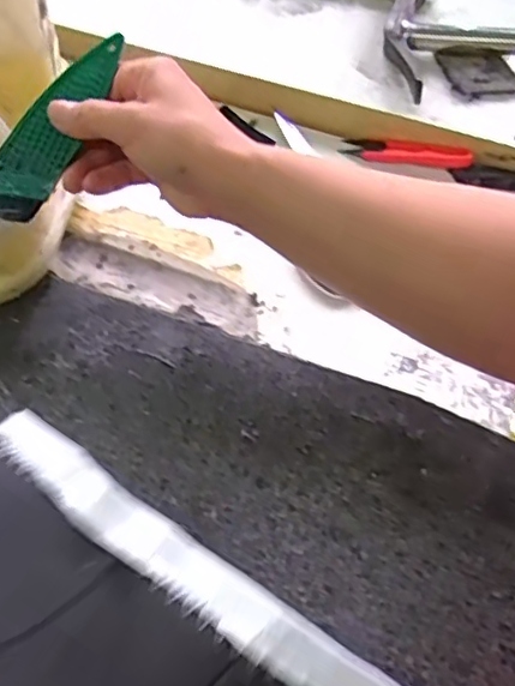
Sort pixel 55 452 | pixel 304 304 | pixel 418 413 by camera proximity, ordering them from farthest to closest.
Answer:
pixel 304 304 > pixel 418 413 > pixel 55 452

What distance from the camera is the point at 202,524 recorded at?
365 mm

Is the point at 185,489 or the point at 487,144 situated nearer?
the point at 185,489

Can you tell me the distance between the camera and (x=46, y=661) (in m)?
0.225

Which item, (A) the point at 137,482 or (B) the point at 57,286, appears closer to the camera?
(A) the point at 137,482

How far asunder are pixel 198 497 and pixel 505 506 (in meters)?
0.170

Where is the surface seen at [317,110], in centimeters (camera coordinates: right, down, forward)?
(5.0, -19.5, 55.0)

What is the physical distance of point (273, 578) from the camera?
1.156 ft

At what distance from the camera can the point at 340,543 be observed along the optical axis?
14.34 inches

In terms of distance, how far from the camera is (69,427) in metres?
0.388

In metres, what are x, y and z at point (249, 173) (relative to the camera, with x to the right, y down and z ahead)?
(-0.005, -0.092, 0.354)

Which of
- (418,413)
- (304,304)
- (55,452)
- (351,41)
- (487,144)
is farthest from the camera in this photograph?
(351,41)

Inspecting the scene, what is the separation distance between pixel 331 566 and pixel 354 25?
18.60 inches

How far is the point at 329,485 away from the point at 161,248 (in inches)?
8.37

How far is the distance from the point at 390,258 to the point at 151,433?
0.550ft

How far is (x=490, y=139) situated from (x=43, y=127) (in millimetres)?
344

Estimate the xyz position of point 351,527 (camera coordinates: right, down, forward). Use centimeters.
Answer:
(5.0, 9.9, 36.9)

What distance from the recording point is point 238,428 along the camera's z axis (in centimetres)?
39.4

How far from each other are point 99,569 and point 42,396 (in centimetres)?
18.0

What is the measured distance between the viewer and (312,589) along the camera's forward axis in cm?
35.1

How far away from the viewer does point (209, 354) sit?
42.0cm

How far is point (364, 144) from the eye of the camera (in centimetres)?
55.0
